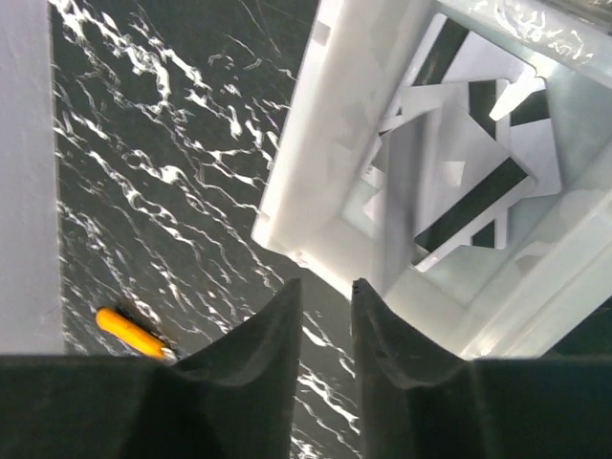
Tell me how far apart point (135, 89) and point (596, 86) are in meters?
0.33

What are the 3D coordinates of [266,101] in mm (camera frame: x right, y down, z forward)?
(-26, -84, 276)

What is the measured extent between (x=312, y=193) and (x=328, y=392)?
8.64 inches

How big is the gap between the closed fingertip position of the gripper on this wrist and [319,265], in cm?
9.7

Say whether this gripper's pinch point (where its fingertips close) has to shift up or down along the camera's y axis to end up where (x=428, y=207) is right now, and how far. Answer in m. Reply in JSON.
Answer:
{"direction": "up", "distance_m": 0.033}

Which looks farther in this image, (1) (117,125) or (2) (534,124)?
(1) (117,125)

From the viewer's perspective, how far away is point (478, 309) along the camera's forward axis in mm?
210

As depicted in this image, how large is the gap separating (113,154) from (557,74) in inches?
15.16

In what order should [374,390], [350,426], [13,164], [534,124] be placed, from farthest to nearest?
[13,164], [350,426], [534,124], [374,390]

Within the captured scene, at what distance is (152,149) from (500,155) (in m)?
0.29

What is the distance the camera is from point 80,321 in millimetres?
682

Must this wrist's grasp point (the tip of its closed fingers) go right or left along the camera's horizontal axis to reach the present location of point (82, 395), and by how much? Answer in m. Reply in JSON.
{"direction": "left", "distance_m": 0.024}

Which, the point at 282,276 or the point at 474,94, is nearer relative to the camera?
the point at 474,94

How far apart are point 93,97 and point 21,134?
0.11 m

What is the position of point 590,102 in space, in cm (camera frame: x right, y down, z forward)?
(12.1, -5.4, 16.7)

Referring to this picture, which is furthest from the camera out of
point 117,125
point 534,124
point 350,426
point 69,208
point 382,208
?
point 69,208

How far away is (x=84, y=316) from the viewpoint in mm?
661

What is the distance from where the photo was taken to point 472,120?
0.641ft

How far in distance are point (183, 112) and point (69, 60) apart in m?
0.15

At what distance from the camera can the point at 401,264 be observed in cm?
24.4

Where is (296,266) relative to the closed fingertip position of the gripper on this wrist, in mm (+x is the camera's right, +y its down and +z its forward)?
(-14, 8, 174)

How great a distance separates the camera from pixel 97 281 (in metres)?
0.57

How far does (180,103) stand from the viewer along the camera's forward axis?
329 millimetres

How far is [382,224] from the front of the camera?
234 mm

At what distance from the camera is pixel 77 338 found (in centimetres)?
72.5

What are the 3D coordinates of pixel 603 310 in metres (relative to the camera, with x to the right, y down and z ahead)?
(0.140, 0.038, 0.185)

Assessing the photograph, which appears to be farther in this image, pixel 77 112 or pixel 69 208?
pixel 69 208
